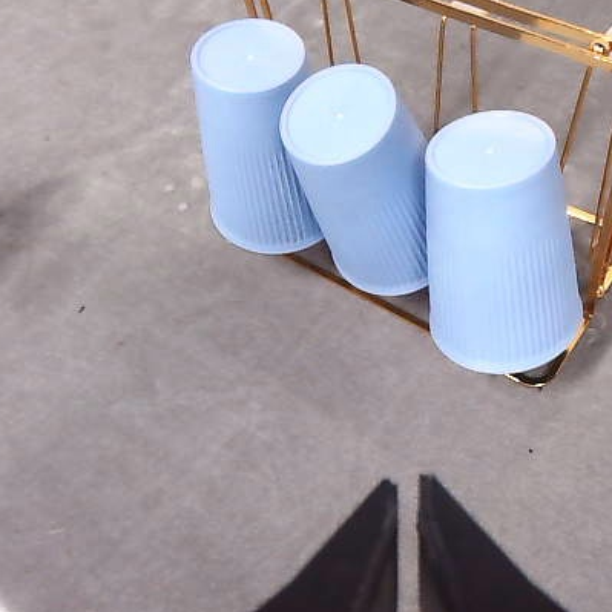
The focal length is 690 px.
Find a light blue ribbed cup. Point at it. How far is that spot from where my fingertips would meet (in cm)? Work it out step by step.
Where the fingertips would meet: pixel (410, 501), depth ~ 12.3 cm
Light blue ribbed cup: pixel (506, 310), depth ~ 32.0 cm
Ahead = object depth - fingertip depth = 32.0 - 12.3 = 19.7 cm
Right of the fingertips ~ 4.6 cm
Down from the fingertips ~ -4.1 cm
Total distance = sqrt(ahead**2 + right**2 + down**2) = sqrt(19.7**2 + 4.6**2 + (-4.1)**2) = 20.6 cm
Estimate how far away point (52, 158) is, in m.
0.537
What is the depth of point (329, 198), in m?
0.321
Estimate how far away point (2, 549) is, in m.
0.377
